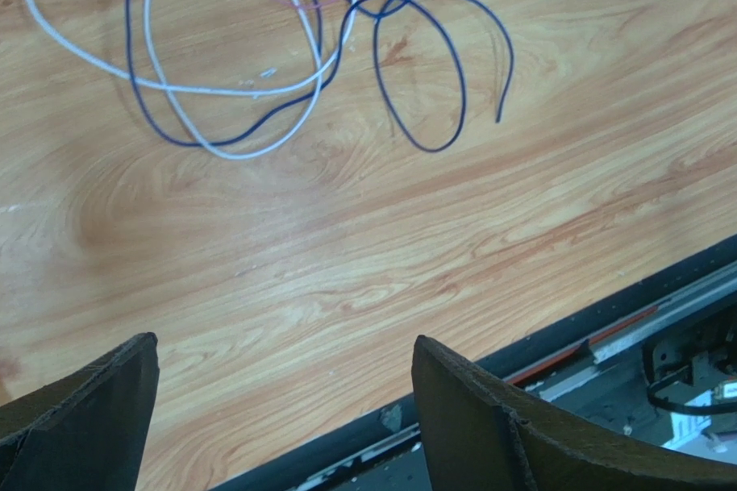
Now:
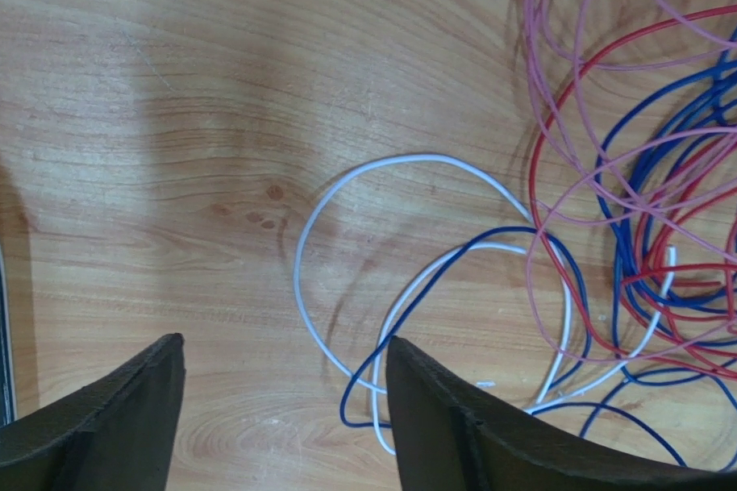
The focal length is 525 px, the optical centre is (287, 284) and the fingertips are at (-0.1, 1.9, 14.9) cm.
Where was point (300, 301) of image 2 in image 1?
[77, 53]
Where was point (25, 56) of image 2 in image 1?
out of view
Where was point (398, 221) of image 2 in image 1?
out of view
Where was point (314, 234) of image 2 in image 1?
out of view
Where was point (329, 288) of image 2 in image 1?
[88, 36]
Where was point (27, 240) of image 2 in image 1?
out of view
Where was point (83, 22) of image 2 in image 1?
out of view
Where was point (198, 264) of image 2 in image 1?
out of view
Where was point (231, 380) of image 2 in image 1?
[67, 154]
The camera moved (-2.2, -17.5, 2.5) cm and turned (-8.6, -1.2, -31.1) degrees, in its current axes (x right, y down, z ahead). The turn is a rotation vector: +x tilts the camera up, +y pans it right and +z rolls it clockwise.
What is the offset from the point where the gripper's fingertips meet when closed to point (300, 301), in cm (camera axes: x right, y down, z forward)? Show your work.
Same point in image 1: (77, 53)
Lens distortion: small
Without the rotation = (77, 53) rotated by (8.6, 1.2, 31.1) degrees = (254, -126)
Disparity in y = -126 − 301 = -427 px
Pixels from centre = -126 − 284 = -410 px
Depth = (focal length × move down − pixels from centre × move ahead) / disparity = (525 × (-17.5) − (-410) × 2.5) / (-427) = (-9187.5 − (-1025)) / (-427) = -8162.5 / (-427) = 19.1 cm
Right of the camera = (x − centre x) × depth / focal length = (300 − 287) × 19.1 / 525 = 0.5 cm
Down from the camera = (y − centre y) × depth / focal length = (301 − 284) × 19.1 / 525 = 0.6 cm
Offset = (right, down, depth) − fingertips = (0.5, 0.6, 19.1) − (-0.1, 1.9, 14.9) = (0.6, -1.3, 4.2) cm
Would the fingertips close on that exact spot? no
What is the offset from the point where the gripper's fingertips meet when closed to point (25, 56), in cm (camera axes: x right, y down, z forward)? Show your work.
Same point in image 1: out of view, so can't triangulate
Depth by eye ≈ 14.2 cm
Right of the camera = (x − centre x) × depth / focal length = (25 − 287) × 14.2 / 525 = -7.1 cm
Down from the camera = (y − centre y) × depth / focal length = (56 − 284) × 14.2 / 525 = -6.2 cm
Offset = (right, down, depth) − fingertips = (-7.1, -6.2, 14.2) − (-0.1, 1.9, 14.9) = (-7.0, -8.1, -0.7) cm
Would the fingertips close on that exact spot? no
